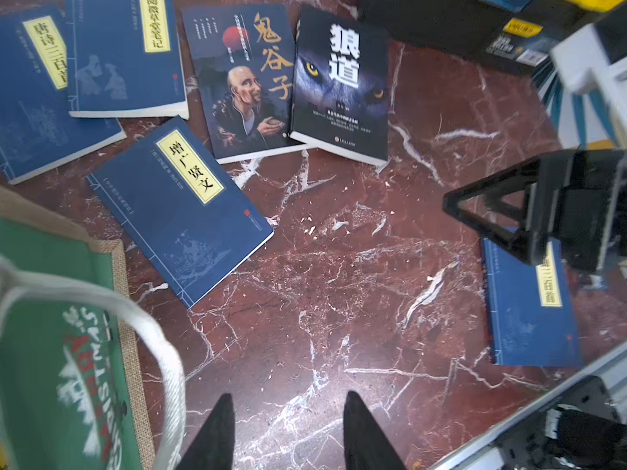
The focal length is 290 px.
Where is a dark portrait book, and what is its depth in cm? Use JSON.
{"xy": [242, 41], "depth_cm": 39.6}
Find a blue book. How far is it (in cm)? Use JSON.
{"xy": [179, 205], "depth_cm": 34.3}
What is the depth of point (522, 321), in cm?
41.2
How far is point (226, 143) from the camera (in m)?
0.365
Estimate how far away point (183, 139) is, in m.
0.357
